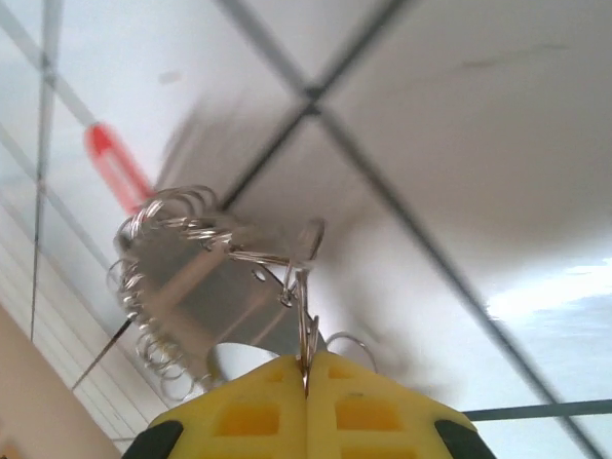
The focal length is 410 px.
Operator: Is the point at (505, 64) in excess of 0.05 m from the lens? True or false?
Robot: true
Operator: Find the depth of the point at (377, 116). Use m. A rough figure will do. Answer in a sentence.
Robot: The camera is 0.09 m from the point at (377, 116).
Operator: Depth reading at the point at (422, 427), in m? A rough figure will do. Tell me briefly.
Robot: Maybe 0.06 m.
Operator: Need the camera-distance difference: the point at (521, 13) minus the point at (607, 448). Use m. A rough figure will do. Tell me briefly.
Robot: Estimated -0.03 m.
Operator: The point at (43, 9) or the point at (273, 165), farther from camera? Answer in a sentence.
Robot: It would be the point at (43, 9).
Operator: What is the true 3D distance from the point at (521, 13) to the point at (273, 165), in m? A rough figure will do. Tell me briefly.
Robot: Straight line: 0.07 m.
